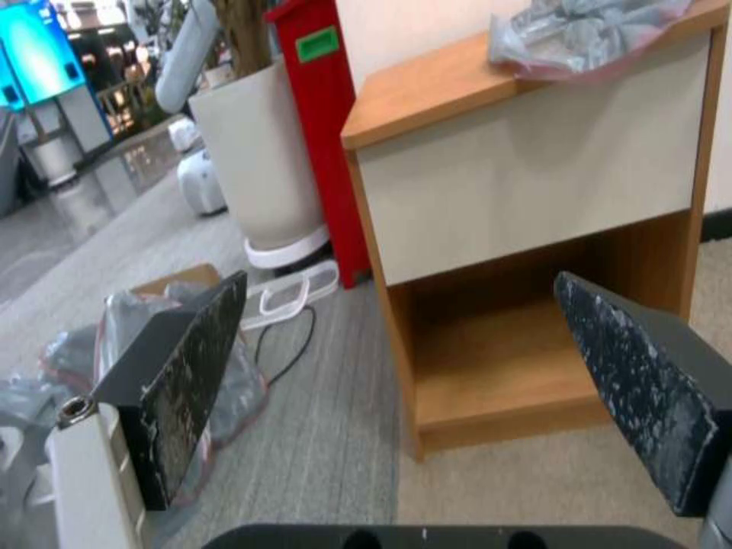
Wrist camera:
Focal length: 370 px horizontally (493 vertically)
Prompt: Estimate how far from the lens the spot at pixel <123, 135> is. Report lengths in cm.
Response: approximately 532.6 cm

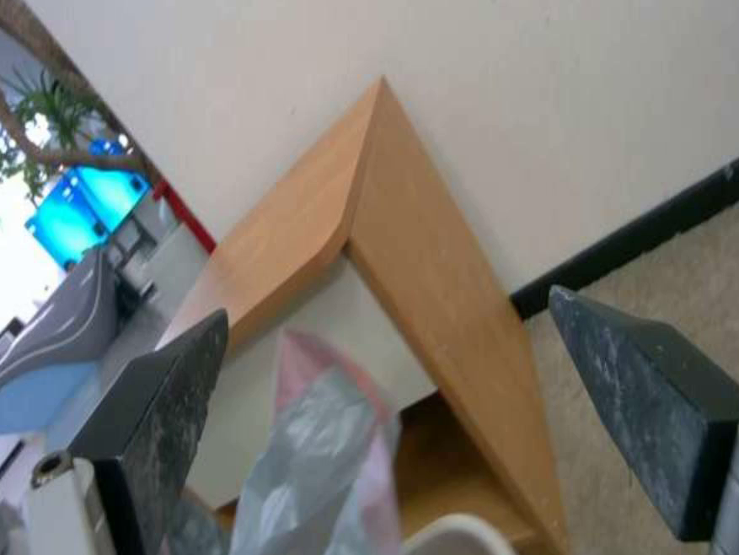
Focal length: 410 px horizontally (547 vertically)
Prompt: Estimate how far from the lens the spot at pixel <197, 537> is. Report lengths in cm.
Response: approximately 97.8 cm

